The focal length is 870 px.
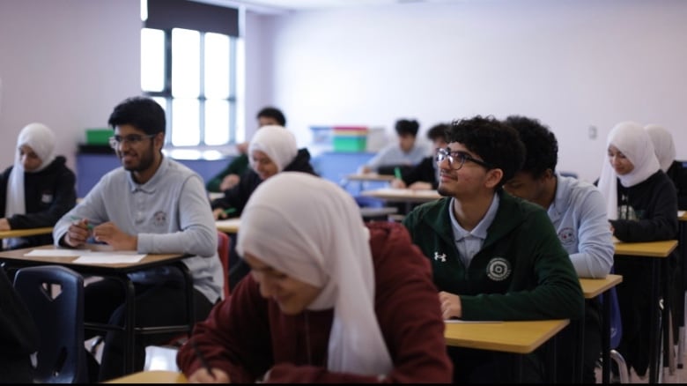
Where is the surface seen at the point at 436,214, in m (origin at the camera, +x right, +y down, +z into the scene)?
(0.29, 0.07, 2.66)

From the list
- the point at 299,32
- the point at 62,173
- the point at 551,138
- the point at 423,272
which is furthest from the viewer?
the point at 299,32

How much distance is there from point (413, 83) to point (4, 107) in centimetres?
685

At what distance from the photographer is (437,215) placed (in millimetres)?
2658

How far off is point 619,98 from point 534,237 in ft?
25.5

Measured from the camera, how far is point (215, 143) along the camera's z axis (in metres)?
10.9

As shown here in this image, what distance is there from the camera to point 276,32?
12.0m

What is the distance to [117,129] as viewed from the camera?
3699 millimetres

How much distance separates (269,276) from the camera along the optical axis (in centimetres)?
155

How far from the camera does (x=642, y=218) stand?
4.22 m

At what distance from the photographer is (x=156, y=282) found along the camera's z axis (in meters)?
3.64

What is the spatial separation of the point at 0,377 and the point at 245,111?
32.0 feet

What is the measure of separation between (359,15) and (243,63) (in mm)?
1686

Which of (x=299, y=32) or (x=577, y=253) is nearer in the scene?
(x=577, y=253)

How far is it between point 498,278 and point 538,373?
288mm

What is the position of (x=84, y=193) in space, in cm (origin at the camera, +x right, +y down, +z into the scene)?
(-225, 0, 753)

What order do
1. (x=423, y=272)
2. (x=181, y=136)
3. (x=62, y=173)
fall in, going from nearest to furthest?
(x=423, y=272), (x=62, y=173), (x=181, y=136)

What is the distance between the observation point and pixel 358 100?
37.4ft

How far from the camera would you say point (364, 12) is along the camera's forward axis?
11336 millimetres

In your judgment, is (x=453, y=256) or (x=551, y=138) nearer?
(x=453, y=256)

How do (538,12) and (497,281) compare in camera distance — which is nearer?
(497,281)

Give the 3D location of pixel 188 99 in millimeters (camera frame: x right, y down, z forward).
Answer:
(-1817, -1096, 10117)

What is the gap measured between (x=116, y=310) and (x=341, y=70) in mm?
8360
